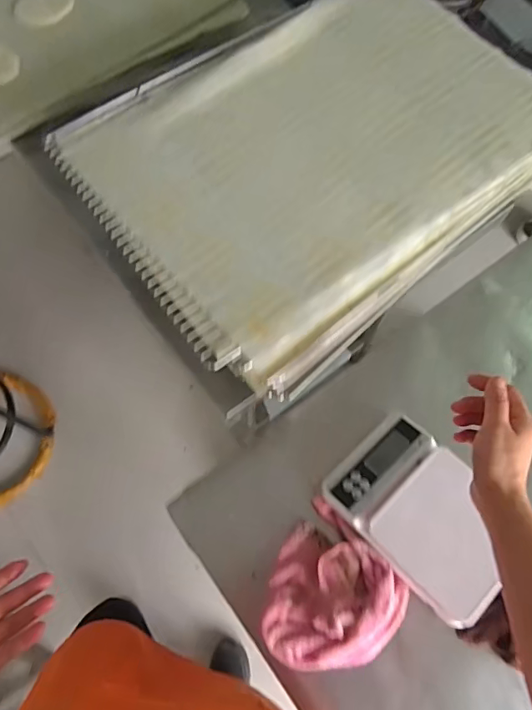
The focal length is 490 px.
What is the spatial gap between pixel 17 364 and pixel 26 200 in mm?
468

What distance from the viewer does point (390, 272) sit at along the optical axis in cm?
57.8

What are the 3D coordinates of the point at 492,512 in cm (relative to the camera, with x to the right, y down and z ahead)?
(19.7, 13.7, 42.4)

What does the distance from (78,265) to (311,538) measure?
3.619ft

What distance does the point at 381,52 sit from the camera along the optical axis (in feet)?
2.160

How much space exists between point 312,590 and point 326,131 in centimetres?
55.8

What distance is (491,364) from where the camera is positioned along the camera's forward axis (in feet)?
2.311

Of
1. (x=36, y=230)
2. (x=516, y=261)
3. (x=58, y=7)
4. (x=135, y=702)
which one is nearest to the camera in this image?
(x=135, y=702)

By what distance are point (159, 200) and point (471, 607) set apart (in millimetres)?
584

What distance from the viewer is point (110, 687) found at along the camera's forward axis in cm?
56.3

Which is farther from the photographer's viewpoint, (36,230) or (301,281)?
(36,230)

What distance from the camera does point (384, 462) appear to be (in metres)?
0.614

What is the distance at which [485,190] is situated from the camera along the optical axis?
2.006 ft

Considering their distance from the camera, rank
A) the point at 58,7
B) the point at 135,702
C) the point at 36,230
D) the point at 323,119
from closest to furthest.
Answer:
the point at 135,702
the point at 323,119
the point at 58,7
the point at 36,230

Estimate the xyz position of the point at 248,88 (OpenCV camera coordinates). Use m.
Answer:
(-0.023, -0.349, 0.649)

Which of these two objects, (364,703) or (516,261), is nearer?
(364,703)

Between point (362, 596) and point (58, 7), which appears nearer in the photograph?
point (362, 596)

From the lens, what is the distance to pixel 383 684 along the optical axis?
0.551 metres

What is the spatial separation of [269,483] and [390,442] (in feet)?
0.542

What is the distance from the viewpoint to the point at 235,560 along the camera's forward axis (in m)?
0.591

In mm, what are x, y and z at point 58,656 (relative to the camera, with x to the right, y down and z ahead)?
(-287, 415, 666)

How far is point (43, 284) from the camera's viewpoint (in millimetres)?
1404

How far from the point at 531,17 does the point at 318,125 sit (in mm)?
1495
